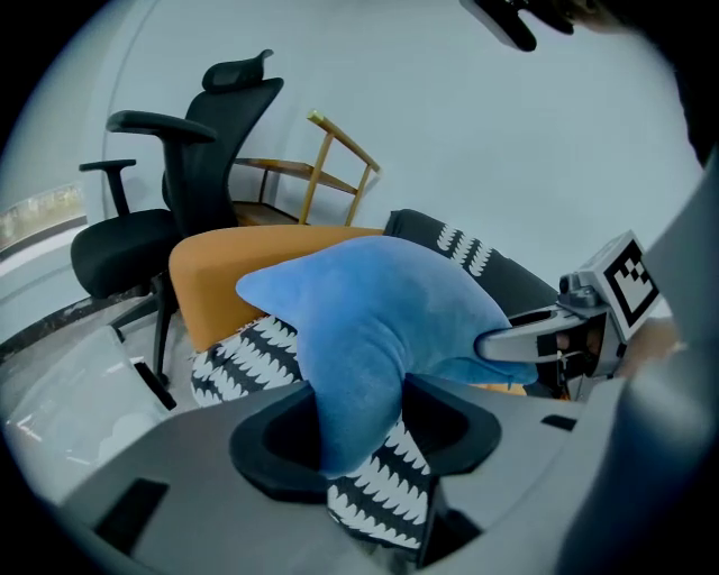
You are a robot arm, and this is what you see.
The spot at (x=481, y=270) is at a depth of 46.9 centimetres.
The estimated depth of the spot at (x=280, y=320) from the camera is 29.0 centimetres.
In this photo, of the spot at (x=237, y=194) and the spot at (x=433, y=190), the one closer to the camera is the spot at (x=433, y=190).
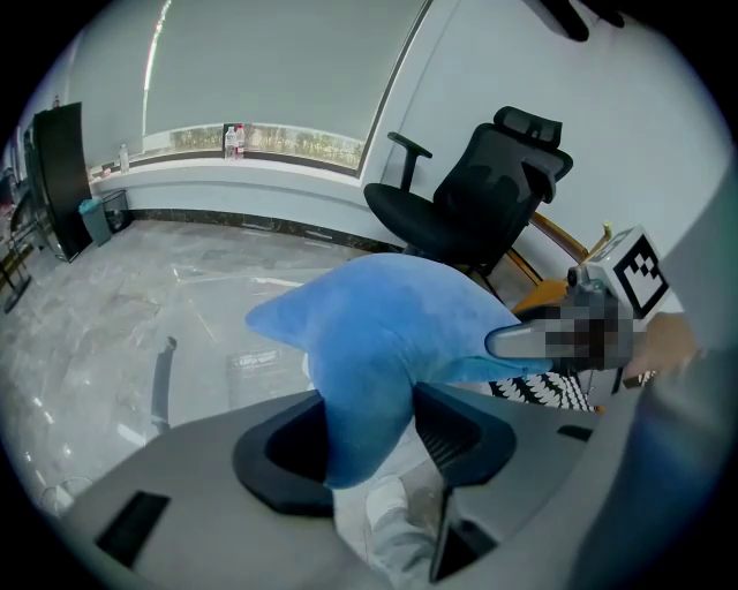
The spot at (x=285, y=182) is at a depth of 75.9 centimetres.
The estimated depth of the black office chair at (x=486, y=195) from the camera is 63.4 centimetres.
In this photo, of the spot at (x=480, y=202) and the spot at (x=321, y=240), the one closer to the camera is the spot at (x=480, y=202).
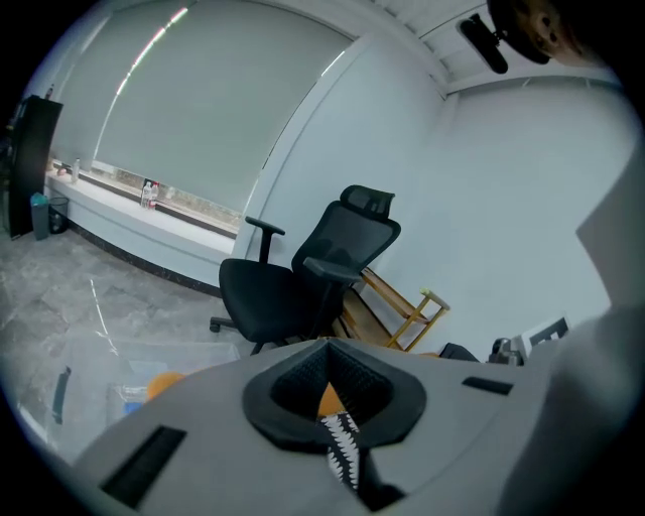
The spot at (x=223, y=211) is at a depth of 100.2 centimetres.
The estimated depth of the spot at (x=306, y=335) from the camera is 61.0 centimetres.
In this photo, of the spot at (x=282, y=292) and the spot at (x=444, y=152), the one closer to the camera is the spot at (x=282, y=292).
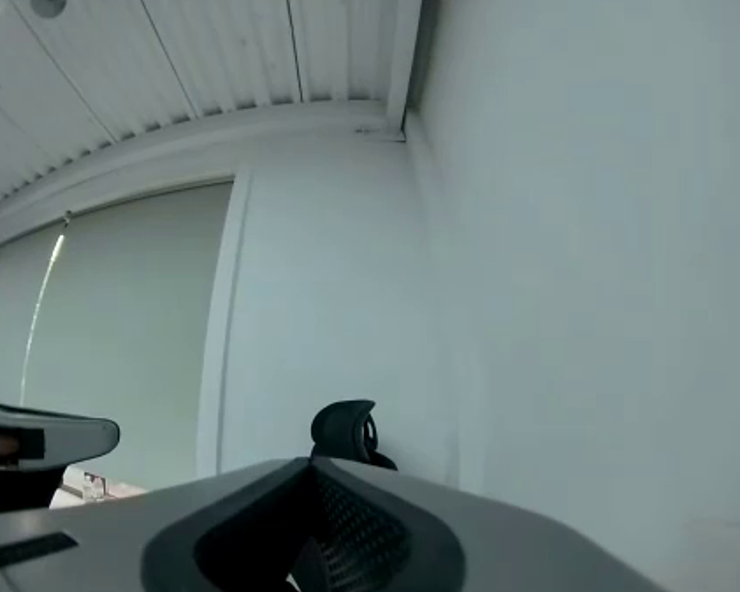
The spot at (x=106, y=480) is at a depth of 84.1 centimetres.
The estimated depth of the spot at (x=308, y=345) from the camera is 107.2 centimetres.
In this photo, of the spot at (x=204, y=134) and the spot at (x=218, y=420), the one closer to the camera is the spot at (x=218, y=420).
